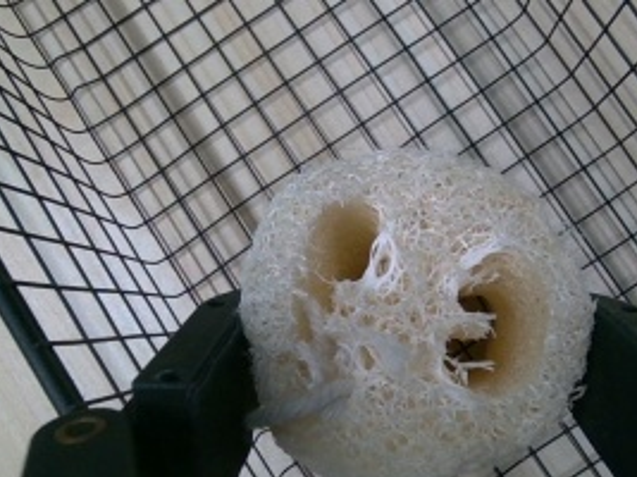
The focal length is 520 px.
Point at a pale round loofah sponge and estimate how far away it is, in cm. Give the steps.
Position in the image: (418, 304)
Edges: (244, 320), (590, 320)
Apparent size = 590 - 244 = 346 px
Actual size ≈ 5.3 cm
Distance = focal length * actual size / apparent size = 520 * 5.3 / 346 = 8.0 cm
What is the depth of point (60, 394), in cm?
8.9
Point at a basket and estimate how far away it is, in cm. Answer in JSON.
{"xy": [106, 125], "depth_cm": 17.5}
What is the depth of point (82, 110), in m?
0.18
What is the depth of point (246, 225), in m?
0.17
